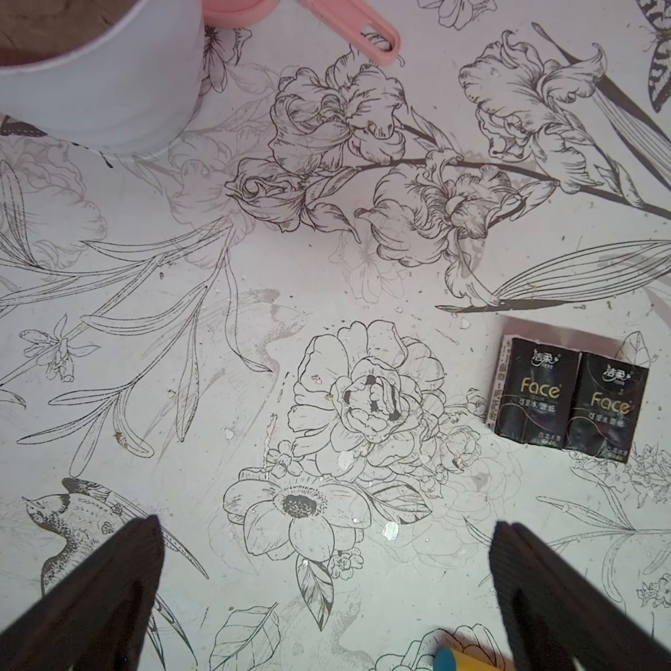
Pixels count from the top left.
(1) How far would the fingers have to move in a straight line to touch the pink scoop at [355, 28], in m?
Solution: 0.276 m
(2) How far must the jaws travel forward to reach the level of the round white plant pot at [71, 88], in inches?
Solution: 3.9 in
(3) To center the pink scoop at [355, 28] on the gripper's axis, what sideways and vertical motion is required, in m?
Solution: right: 0.015 m, up: 0.140 m
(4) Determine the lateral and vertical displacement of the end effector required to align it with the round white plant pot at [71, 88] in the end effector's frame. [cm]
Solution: left: 9.5 cm, up: 10.0 cm
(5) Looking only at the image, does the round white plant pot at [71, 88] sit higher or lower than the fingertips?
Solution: higher
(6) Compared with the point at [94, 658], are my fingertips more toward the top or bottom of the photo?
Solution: top
